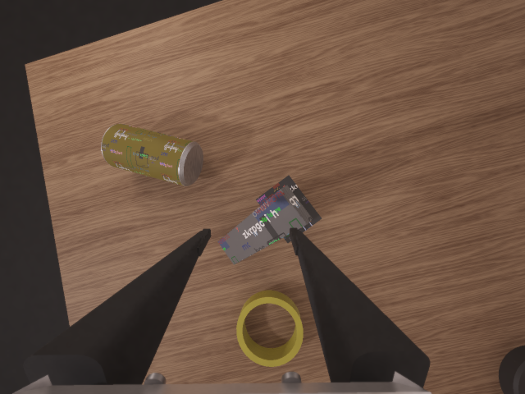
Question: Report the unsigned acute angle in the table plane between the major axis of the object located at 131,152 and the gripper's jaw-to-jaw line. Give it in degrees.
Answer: 15

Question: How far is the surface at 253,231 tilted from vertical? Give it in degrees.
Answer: 47

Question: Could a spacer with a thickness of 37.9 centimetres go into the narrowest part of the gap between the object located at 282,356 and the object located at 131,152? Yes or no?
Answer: no

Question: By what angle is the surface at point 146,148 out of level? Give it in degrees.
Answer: 4

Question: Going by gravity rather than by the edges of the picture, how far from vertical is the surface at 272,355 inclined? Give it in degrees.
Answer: 1

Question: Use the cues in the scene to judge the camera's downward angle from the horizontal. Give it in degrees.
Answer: 84

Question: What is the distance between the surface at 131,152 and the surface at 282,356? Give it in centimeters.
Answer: 34.5

